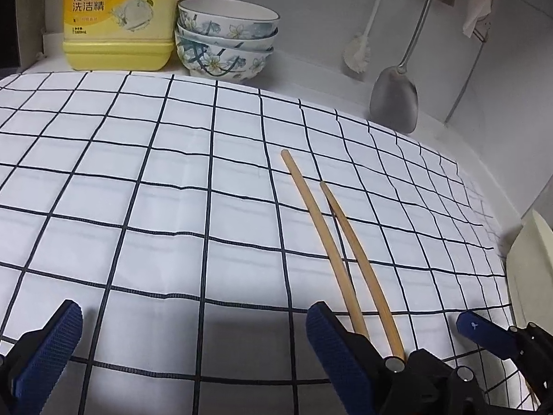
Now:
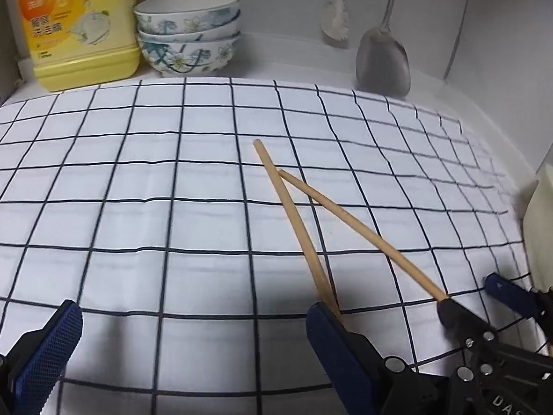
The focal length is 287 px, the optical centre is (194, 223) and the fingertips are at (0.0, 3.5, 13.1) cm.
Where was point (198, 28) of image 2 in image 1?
[240, 36]
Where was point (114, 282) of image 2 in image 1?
[151, 263]
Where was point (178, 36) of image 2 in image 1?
[219, 39]
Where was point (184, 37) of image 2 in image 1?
[225, 41]
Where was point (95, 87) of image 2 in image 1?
[125, 73]
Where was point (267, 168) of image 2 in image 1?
[294, 176]
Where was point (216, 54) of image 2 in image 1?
[250, 64]
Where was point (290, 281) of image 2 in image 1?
[318, 281]
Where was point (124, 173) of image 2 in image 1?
[158, 159]
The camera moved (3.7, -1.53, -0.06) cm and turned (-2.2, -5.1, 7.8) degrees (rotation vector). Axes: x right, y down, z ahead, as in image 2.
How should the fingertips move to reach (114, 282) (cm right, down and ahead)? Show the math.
In image 1: (151, 263)
Lens distortion: small
Without the rotation = (151, 263) rotated by (2.2, 5.1, -7.8) degrees = (182, 255)
Disparity in x = 182 - 114 = 68 px
Pixels from centre = 182 - 194 = -12 px
Depth = (focal length × move right - pixels from centre × move ahead) / disparity = (287 × 3.7 - (-12) × (-0.06)) / 68 = (1061.9 - 0.72) / 68 = 1061.18 / 68 = 15.6 cm
Right of the camera ≈ -4.5 cm
Down from the camera ≈ 3.4 cm
Offset = (right, down, depth) - fingertips = (-4.5, 3.4, 15.6) - (0.0, 3.5, 13.1) = (-4.5, -0.1, 2.5) cm
Between the fingers? no
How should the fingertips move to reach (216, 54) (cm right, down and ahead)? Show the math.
In image 1: (250, 64)
Lens distortion: large, but it mostly cancels out here
Without the rotation = (250, 64) rotated by (2.2, 5.1, -7.8) degrees = (255, 38)
Disparity in x = 255 - 216 = 39 px
Pixels from centre = 255 - 194 = 61 px
Depth = (focal length × move right - pixels from centre × move ahead) / disparity = (287 × 3.7 - 61 × (-0.06)) / 39 = (1061.9 - (-3.66)) / 39 = 1065.56 / 39 = 27.3 cm
Right of the camera ≈ 2.4 cm
Down from the camera ≈ -18.3 cm
Offset = (right, down, depth) - fingertips = (2.4, -18.3, 27.3) - (0.0, 3.5, 13.1) = (2.4, -21.8, 14.2) cm
Between the fingers? no
